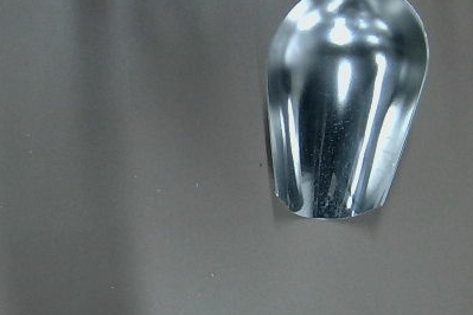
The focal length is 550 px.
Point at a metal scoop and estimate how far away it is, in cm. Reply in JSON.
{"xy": [349, 55], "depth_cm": 34.0}
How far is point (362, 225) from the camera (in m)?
0.37
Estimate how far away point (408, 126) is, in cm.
34.2
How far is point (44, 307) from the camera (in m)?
0.39
